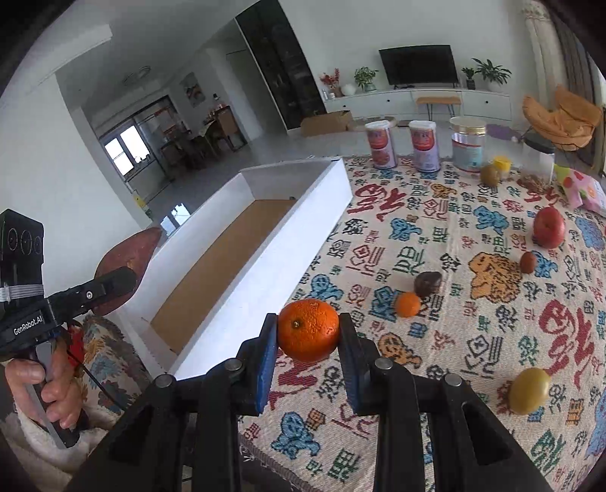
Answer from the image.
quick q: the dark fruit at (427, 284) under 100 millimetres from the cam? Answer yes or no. No.
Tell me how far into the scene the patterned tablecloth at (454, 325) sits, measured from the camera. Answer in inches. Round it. 9 inches.
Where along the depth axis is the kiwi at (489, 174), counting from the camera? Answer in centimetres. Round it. 35 centimetres.
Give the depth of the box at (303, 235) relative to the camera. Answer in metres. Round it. 0.37 metres.
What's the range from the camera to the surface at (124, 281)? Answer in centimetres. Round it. 14 centimetres.
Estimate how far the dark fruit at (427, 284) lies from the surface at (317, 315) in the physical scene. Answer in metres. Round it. 0.21 metres.
